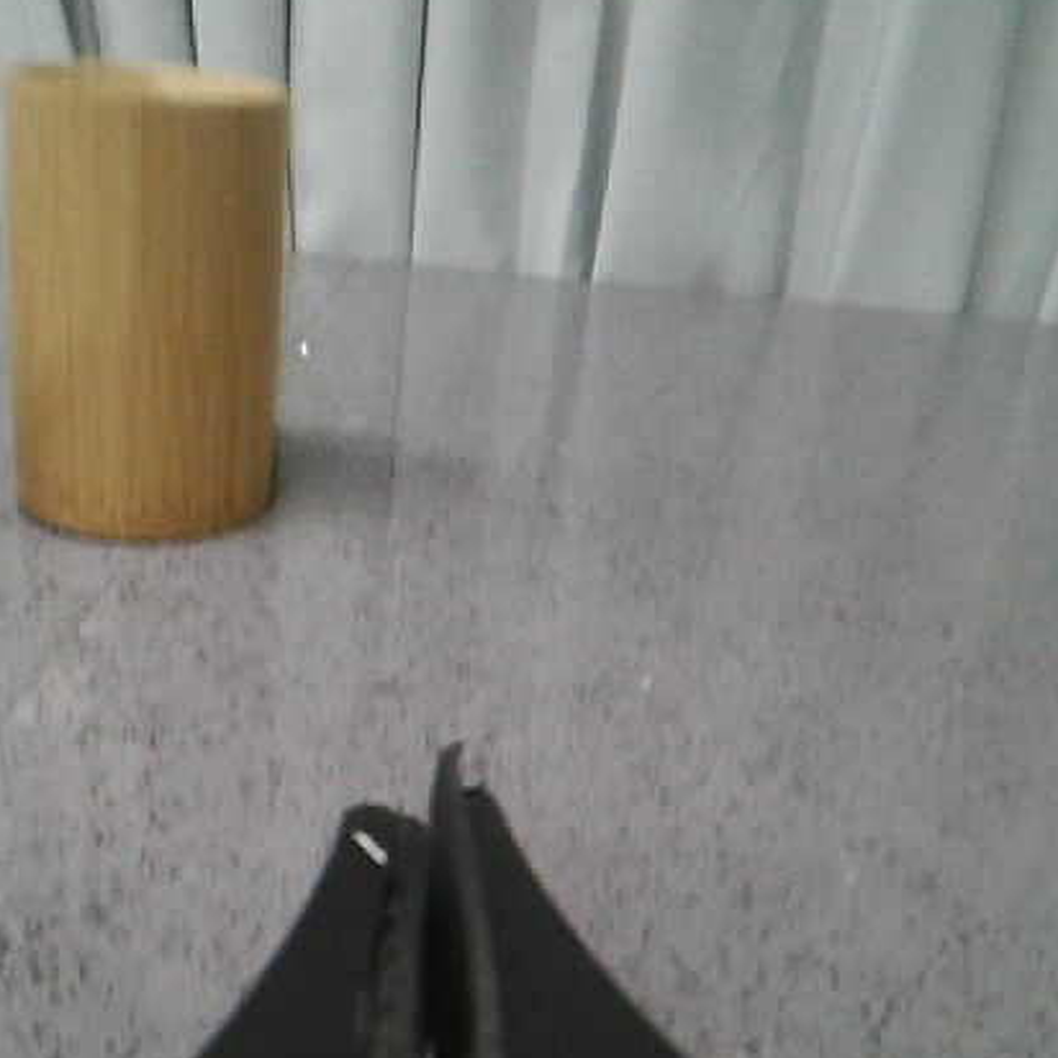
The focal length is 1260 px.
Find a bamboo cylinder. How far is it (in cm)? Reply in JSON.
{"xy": [147, 170], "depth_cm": 33.2}
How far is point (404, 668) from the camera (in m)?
0.323
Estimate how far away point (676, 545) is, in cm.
40.6
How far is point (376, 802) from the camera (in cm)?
27.2
